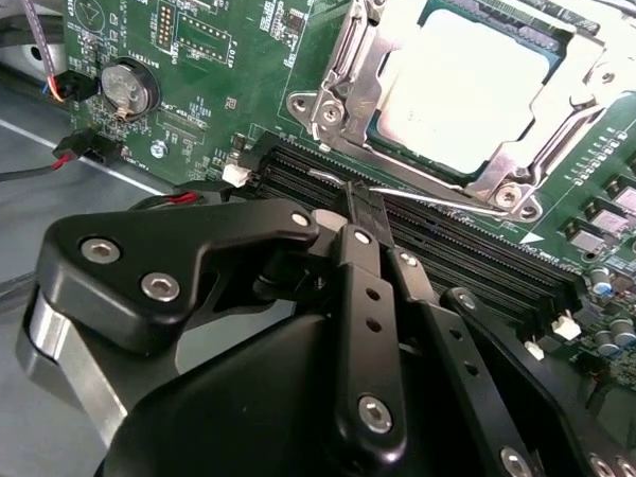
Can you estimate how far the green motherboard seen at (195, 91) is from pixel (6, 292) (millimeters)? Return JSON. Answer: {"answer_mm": 94}
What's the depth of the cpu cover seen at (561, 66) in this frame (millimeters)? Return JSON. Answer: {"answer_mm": 118}
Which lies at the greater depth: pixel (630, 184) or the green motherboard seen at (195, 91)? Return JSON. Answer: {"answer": "green motherboard seen at (195, 91)"}
